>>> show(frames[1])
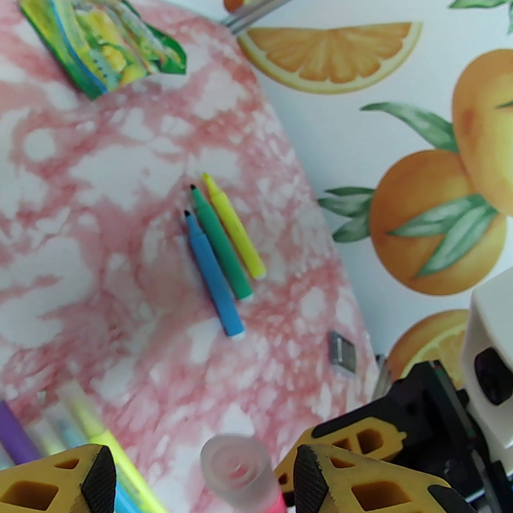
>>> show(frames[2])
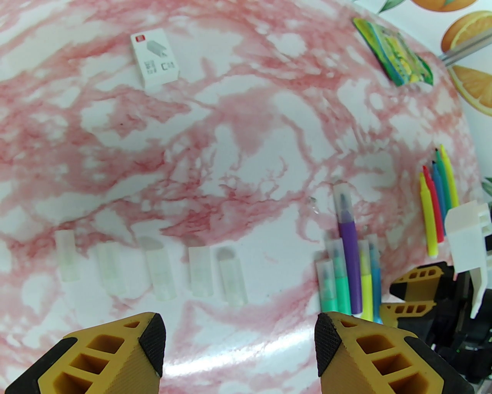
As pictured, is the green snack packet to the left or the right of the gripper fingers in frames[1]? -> left
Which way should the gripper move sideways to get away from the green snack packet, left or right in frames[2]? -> left
